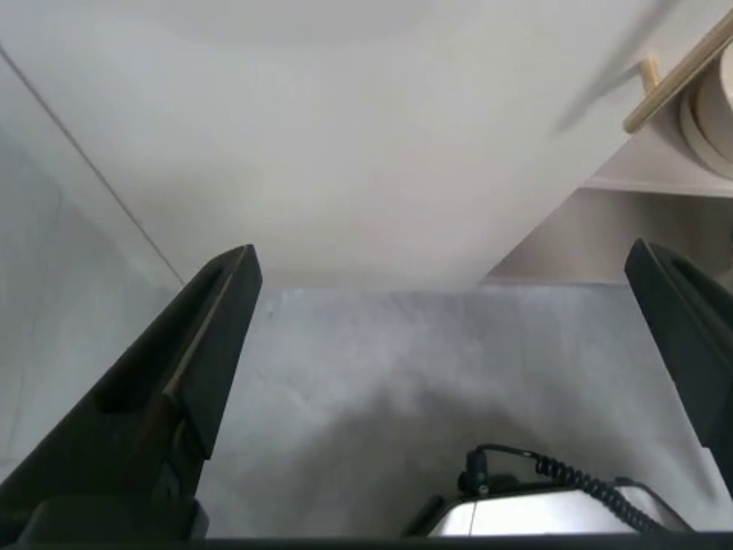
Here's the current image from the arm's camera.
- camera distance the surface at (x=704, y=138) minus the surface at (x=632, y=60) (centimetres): 22.0
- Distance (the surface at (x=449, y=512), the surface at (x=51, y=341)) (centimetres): 40.9
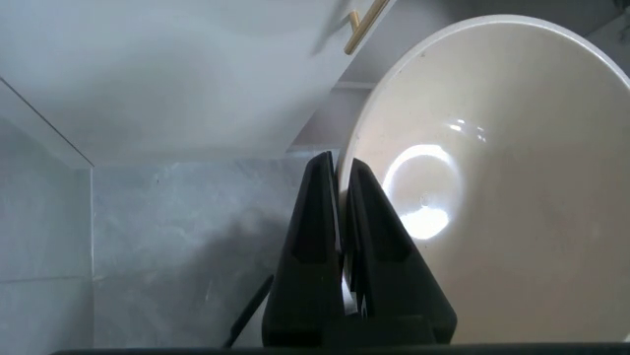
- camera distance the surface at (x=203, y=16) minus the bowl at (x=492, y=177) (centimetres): 10.2
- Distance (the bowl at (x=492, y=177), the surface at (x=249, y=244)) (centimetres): 71.6
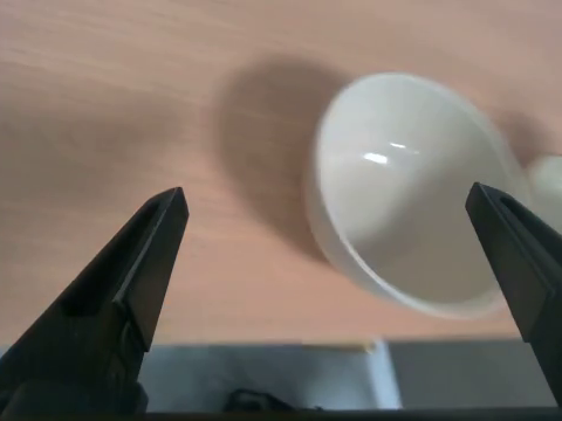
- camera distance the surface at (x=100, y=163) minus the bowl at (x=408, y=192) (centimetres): -5.3
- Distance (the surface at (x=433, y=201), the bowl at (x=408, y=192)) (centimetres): 1.8
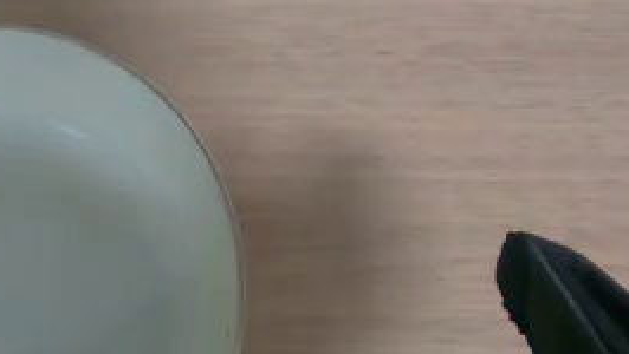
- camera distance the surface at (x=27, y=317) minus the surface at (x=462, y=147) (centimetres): -3.2
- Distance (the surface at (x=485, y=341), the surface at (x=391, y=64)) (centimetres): 8.5
